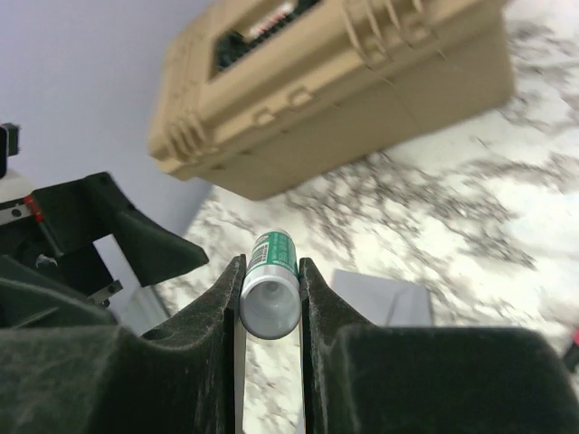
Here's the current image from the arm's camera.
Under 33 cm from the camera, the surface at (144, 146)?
No
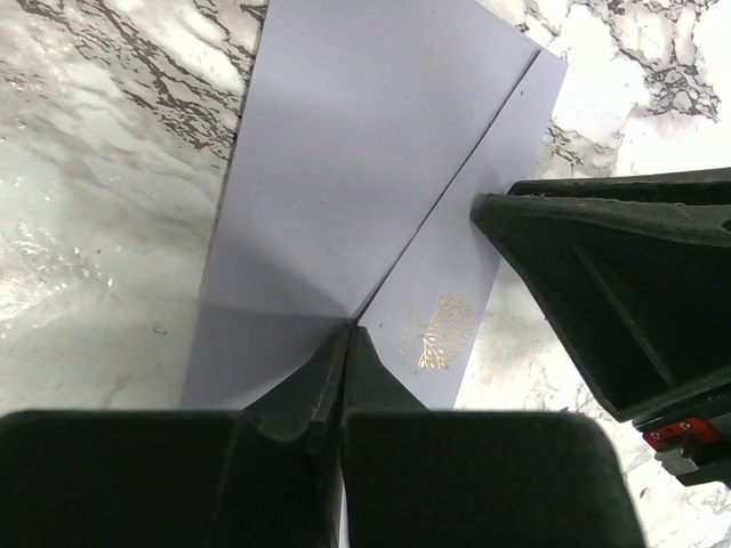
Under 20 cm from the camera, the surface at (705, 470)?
Yes
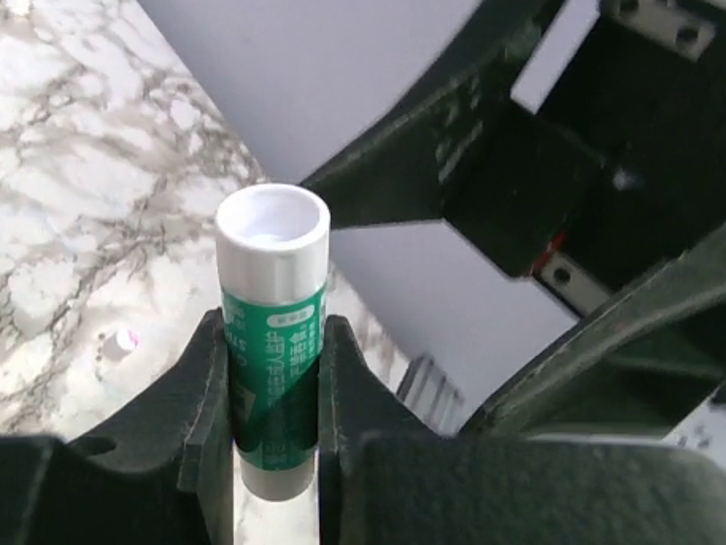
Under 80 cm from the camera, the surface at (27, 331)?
Yes
